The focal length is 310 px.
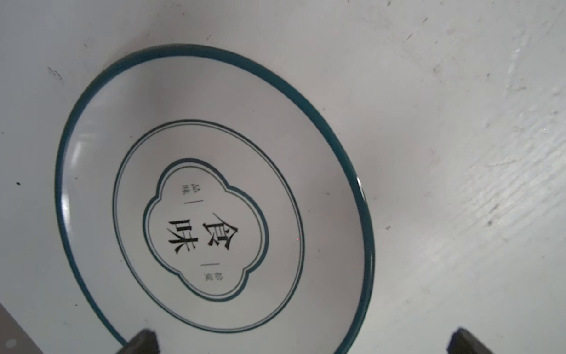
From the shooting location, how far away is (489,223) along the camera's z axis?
0.13 m

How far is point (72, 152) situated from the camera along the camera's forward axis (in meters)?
0.20

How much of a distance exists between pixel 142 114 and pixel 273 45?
8.4 cm

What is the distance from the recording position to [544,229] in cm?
12.5

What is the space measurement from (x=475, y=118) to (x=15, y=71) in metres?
0.26

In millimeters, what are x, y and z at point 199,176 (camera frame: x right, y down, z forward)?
(-45, -1, 173)

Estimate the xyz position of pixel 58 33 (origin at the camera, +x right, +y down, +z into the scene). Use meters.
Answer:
(-0.127, -0.076, 0.181)

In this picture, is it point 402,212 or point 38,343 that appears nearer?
point 402,212

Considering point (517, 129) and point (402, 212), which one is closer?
point (517, 129)

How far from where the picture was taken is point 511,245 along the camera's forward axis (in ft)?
0.43

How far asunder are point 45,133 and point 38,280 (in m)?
0.11

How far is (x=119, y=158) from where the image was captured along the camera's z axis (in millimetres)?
188

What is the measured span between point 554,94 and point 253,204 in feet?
0.45

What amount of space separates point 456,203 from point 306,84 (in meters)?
0.08

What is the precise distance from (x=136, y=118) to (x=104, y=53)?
37mm

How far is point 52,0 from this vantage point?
0.580 feet

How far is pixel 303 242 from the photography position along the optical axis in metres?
0.16

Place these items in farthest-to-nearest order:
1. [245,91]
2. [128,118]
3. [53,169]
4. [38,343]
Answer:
1. [38,343]
2. [53,169]
3. [128,118]
4. [245,91]

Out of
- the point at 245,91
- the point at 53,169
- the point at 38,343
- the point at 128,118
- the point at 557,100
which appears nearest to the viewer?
the point at 557,100

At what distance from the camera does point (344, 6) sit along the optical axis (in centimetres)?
12.9

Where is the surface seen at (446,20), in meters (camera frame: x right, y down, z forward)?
(0.065, -0.058, 0.118)

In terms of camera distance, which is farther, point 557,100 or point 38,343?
point 38,343

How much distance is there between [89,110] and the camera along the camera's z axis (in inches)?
7.35
